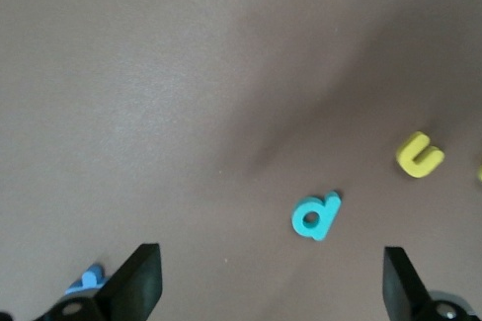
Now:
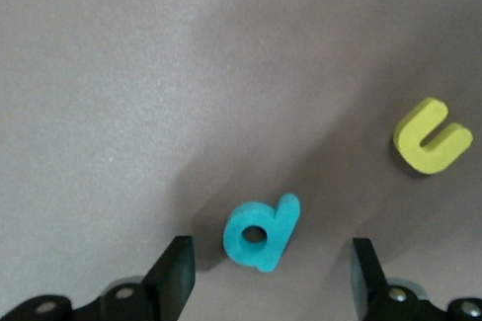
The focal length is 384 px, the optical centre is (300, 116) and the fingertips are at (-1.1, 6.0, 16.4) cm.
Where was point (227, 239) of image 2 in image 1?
[295, 219]
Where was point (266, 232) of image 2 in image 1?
[319, 215]
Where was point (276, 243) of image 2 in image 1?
[325, 222]
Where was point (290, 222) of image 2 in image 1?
[334, 209]
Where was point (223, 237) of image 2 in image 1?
[292, 218]
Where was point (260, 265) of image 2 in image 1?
[315, 236]
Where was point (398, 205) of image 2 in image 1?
[400, 197]
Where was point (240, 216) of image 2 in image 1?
[303, 205]
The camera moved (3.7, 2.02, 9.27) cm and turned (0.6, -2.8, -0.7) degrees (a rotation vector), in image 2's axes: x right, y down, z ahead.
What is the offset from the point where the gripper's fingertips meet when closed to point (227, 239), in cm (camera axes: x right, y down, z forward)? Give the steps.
Same point in image 1: (295, 219)
Lens distortion: small
Corrected for the turn = (295, 219) rotated by (-0.6, 2.8, 0.7) degrees = (312, 223)
Parallax in x = 312 - 227 = 85 px
Pixels from centre = 312 - 300 = 12 px
Depth = (focal length * move right - pixels from centre * move ahead) / parallax = (384 * 3.7 - 12 * 9.27) / 85 = (1420.8 - 111.24) / 85 = 1309.56 / 85 = 15.4 cm
Right of the camera = (x - centre x) * depth / focal length = (227 - 300) * 15.4 / 384 = -2.9 cm
Down from the camera = (y - centre y) * depth / focal length = (239 - 116) * 15.4 / 384 = 4.9 cm
Offset = (right, down, depth) - fingertips = (-2.9, 4.9, 15.4) - (-1.1, 6.0, 16.4) = (-1.8, -1.1, -1.0) cm
Would the fingertips close on that exact spot? maybe
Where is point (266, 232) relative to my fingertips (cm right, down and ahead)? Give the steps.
Same point in image 1: (319, 215)
Lens distortion: small
Corrected for the turn = (319, 215) rotated by (-0.6, 2.8, 0.7) degrees = (337, 220)
Parallax in x = 337 - 266 = 71 px
Pixels from centre = 337 - 300 = 37 px
Depth = (focal length * move right - pixels from centre * move ahead) / parallax = (384 * 3.7 - 37 * 9.27) / 71 = (1420.8 - 342.99) / 71 = 1077.81 / 71 = 15.2 cm
Right of the camera = (x - centre x) * depth / focal length = (266 - 300) * 15.2 / 384 = -1.3 cm
Down from the camera = (y - centre y) * depth / focal length = (232 - 116) * 15.2 / 384 = 4.6 cm
Offset = (right, down, depth) - fingertips = (-1.3, 4.6, 15.2) - (-1.1, 6.0, 16.4) = (-0.2, -1.4, -1.2) cm
Would the fingertips close on that exact spot? maybe
